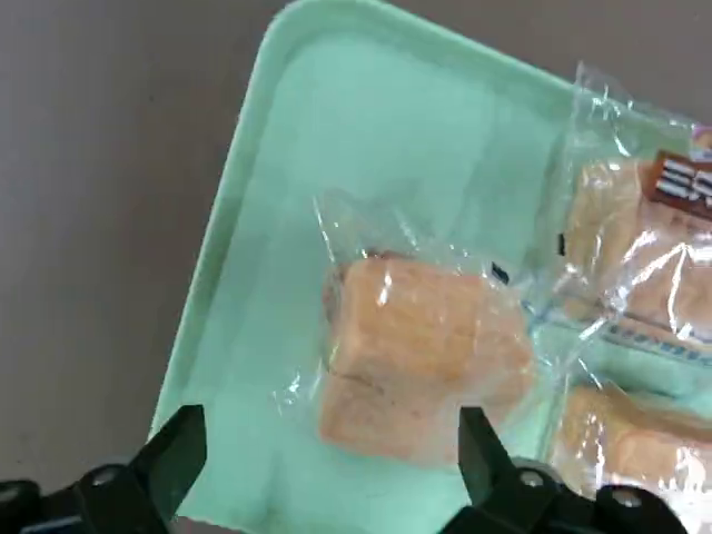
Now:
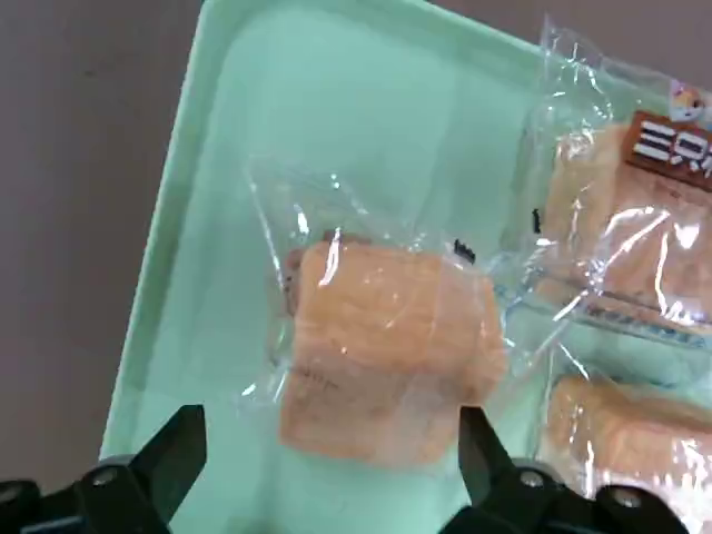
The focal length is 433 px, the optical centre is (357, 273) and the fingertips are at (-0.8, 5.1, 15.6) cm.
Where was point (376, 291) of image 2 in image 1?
[421, 307]
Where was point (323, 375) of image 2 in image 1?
[369, 380]
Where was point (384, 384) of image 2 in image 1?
[423, 390]
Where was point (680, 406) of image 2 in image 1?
[685, 417]
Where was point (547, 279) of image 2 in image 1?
[571, 299]
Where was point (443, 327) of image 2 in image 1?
[478, 340]
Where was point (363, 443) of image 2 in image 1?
[401, 442]
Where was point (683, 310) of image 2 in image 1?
[692, 331]
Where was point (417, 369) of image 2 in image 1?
[453, 378]
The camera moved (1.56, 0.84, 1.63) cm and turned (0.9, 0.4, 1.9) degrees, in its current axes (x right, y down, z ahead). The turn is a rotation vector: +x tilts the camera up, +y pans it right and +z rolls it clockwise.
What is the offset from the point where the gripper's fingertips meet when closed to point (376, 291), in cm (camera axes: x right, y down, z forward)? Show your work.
Match in image 1: (421, 307)
Lens distortion: small
With the camera's turn undone = (421, 307) rotated by (-0.9, -0.4, -1.9) degrees = (419, 312)
Parallax in x = 419 - 376 = 43 px
Pixels from centre = 419 - 357 = 62 px
Depth = (focal length * move right - pixels from centre * move ahead) / parallax = (433 * 1.56 - 62 * 1.63) / 43 = (675.48 - 101.06) / 43 = 574.42 / 43 = 13.4 cm
Right of the camera = (x - centre x) * depth / focal length = (376 - 357) * 13.4 / 433 = 0.6 cm
Down from the camera = (y - centre y) * depth / focal length = (291 - 273) * 13.4 / 433 = 0.6 cm
Offset = (right, down, depth) - fingertips = (0.6, 0.6, 13.4) - (-0.8, 5.1, 15.6) = (1.4, -4.5, -2.2) cm
Between the fingers? no
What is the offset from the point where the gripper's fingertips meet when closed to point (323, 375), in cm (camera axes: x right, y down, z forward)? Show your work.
Match in image 1: (369, 380)
Lens distortion: small
With the camera's turn undone = (369, 380) rotated by (-0.9, -0.4, -1.9) degrees = (370, 387)
Parallax in x = 370 - 323 = 47 px
Pixels from centre = 370 - 357 = 13 px
Depth = (focal length * move right - pixels from centre * move ahead) / parallax = (433 * 1.56 - 13 * 1.63) / 47 = (675.48 - 21.19) / 47 = 654.29 / 47 = 13.9 cm
Right of the camera = (x - centre x) * depth / focal length = (323 - 357) * 13.9 / 433 = -1.1 cm
Down from the camera = (y - centre y) * depth / focal length = (375 - 273) * 13.9 / 433 = 3.3 cm
Offset = (right, down, depth) - fingertips = (-1.1, 3.3, 13.9) - (-0.8, 5.1, 15.6) = (-0.3, -1.8, -1.7) cm
Between the fingers? no
